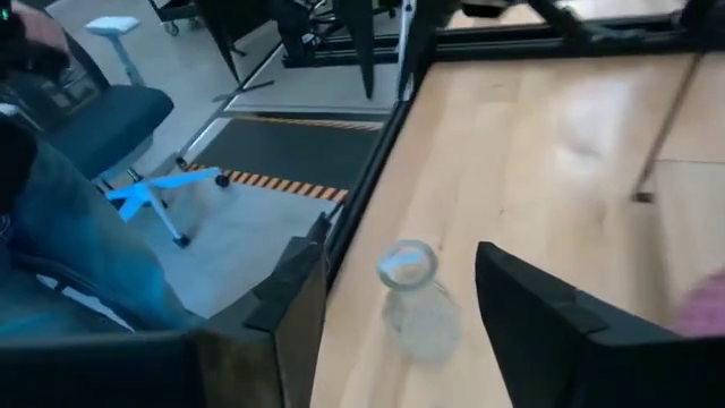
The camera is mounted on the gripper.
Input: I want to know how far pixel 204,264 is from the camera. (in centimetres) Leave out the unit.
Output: 147.5
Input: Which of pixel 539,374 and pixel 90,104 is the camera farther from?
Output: pixel 90,104
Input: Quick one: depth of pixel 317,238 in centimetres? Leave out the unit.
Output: 35.4
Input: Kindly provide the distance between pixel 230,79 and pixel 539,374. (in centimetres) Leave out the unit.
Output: 274.5
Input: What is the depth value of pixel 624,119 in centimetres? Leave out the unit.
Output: 39.9
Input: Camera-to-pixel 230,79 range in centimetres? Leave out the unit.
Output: 250.7
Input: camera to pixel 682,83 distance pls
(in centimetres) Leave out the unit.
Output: 41.2
